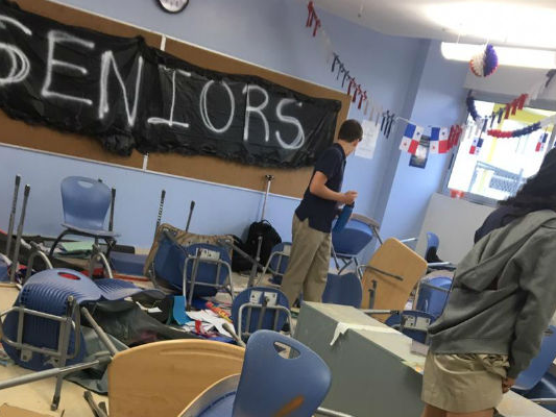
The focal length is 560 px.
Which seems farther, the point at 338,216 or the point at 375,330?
the point at 338,216

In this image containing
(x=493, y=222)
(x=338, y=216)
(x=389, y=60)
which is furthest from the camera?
(x=389, y=60)

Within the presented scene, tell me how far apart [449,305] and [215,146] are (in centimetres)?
398

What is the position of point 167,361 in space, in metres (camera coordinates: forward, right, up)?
(1.72, -0.34, -0.46)

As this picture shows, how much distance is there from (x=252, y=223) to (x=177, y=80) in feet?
5.64

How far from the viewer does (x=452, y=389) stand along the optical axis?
1928mm

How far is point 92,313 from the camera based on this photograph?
9.14 ft

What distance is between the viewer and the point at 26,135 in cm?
468

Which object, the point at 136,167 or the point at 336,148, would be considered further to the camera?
the point at 136,167

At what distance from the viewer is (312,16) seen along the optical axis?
5816mm

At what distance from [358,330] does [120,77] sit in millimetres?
3451

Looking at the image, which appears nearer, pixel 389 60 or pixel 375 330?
pixel 375 330

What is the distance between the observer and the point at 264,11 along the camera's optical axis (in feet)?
18.6

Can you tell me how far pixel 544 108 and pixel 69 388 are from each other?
613cm

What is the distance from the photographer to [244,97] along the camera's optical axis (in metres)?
5.73

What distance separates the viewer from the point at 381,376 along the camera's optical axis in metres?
2.38

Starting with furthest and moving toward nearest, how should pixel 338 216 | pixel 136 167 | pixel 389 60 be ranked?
pixel 389 60
pixel 136 167
pixel 338 216

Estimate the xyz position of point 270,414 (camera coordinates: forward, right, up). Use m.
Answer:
(1.64, -0.02, -0.60)

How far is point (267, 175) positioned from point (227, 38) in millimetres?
1514

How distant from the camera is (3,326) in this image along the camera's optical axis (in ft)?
8.76

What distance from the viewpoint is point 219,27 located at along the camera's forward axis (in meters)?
5.43

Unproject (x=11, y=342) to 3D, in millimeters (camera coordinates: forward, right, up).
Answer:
(2570, -1206, -608)

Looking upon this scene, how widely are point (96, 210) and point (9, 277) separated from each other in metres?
0.97
